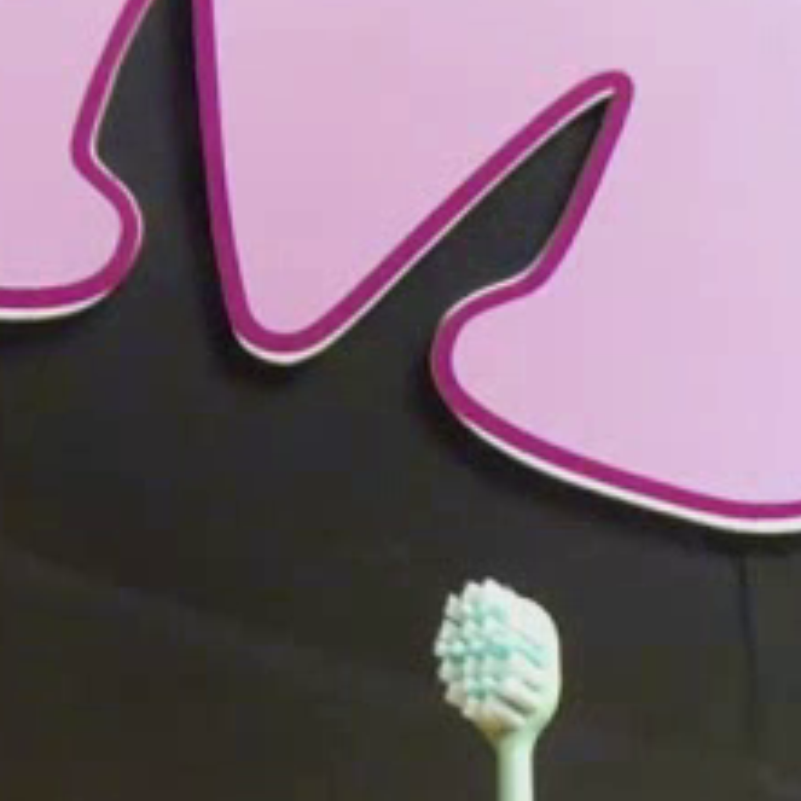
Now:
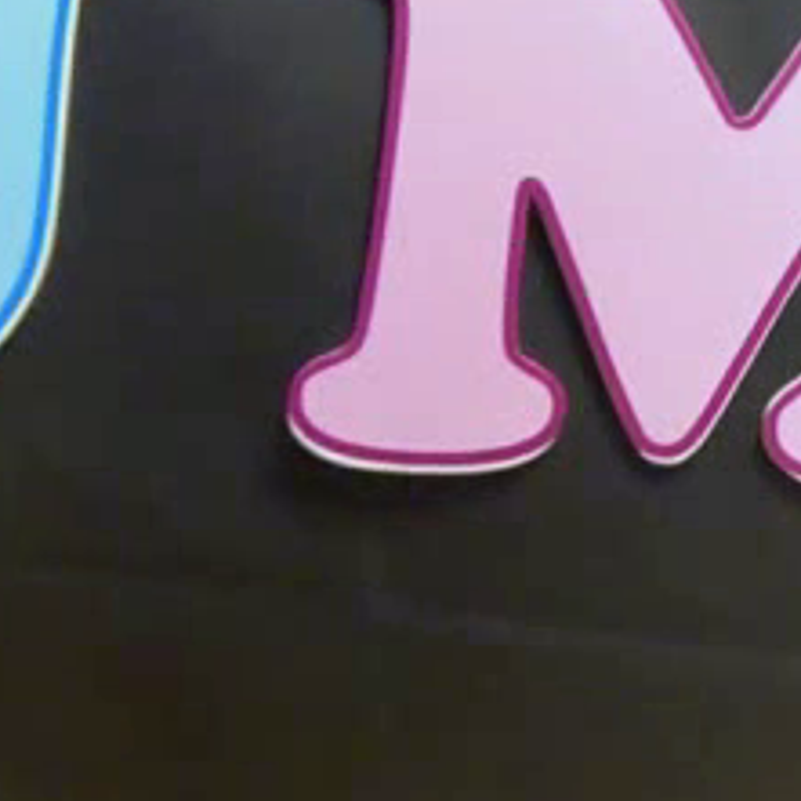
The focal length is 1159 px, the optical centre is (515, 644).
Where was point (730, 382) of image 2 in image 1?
[399, 262]
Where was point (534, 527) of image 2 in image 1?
[70, 420]
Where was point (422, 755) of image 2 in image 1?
out of view
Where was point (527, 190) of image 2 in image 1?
out of view
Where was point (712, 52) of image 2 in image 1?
out of view
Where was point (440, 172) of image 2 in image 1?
out of view
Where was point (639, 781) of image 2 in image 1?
out of view
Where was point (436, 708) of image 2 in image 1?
out of view
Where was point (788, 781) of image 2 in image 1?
out of view
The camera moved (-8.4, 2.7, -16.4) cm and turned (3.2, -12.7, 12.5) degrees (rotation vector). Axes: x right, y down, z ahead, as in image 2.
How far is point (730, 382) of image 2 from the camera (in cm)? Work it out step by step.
Match in image 1: (399, 262)
Lens distortion: too large to triangulate
Estimated depth: about 50.3 cm
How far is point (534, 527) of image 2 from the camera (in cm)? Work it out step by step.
Match in image 1: (70, 420)
Lens distortion: too large to triangulate
Estimated depth: about 52.4 cm
